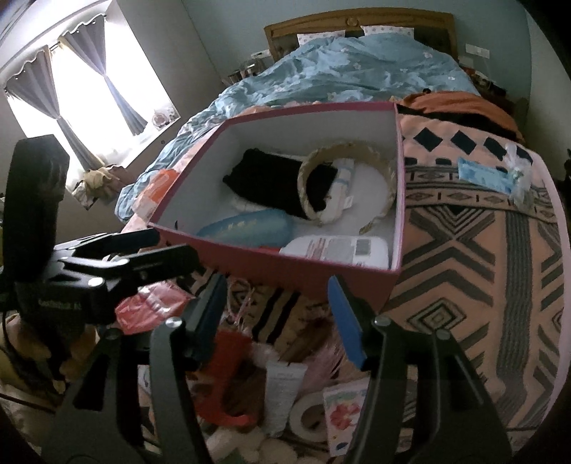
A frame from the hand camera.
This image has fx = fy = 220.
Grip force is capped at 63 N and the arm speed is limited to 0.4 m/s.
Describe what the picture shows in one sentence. A black robotic gripper is in front of an open, dark-red-edged box holding assorted items, with more things scattered around it on a patterned rug and a bed with rumpled blue bedding behind.
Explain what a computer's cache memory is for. Cache memory keeps frequently used data close to the processor so it can be reached faster.
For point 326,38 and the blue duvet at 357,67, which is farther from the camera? point 326,38
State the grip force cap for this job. The grip force is capped at 63 N.
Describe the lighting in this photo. Daylight, with a bright, overexposed window
